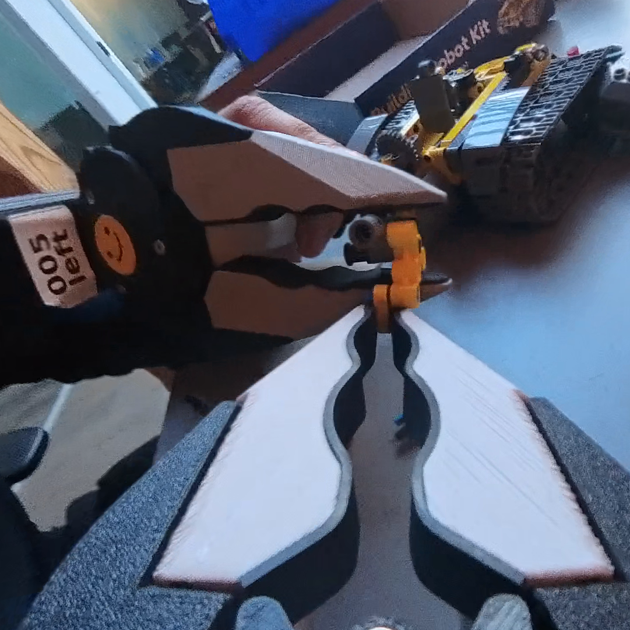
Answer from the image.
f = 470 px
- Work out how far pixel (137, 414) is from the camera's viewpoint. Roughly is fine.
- 185 centimeters.
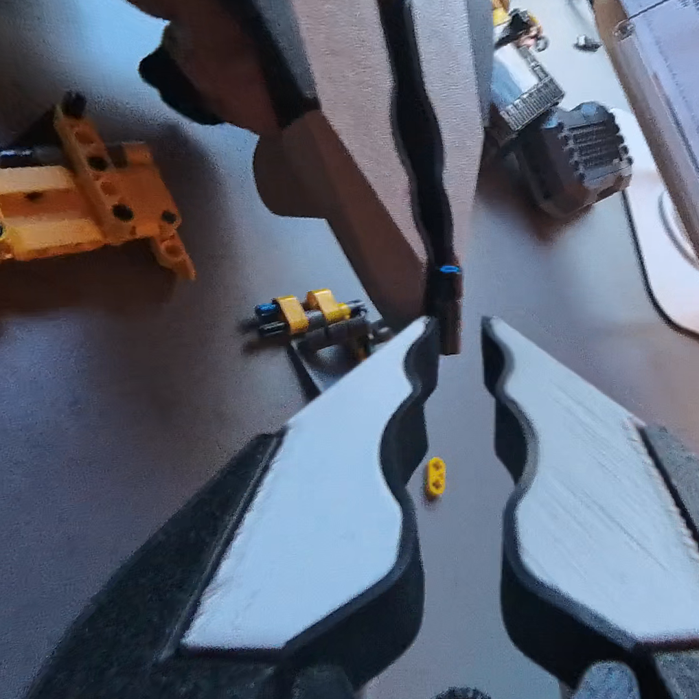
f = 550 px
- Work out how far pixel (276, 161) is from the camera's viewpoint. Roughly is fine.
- 17 centimeters.
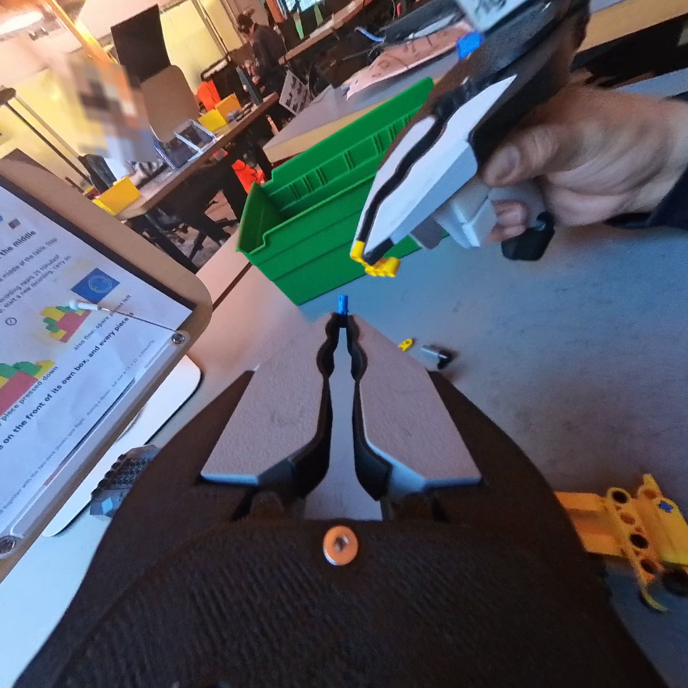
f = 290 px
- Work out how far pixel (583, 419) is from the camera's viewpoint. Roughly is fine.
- 17 centimeters.
